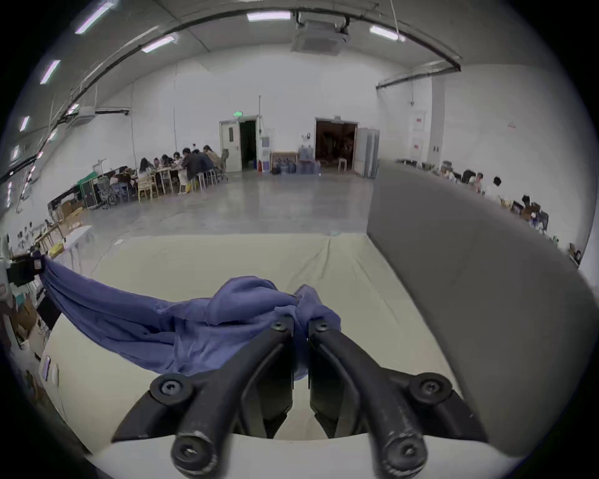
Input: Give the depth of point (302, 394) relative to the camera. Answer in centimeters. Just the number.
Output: 36.1
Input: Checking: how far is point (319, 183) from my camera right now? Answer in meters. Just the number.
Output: 4.651
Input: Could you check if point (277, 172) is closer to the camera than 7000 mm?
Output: yes
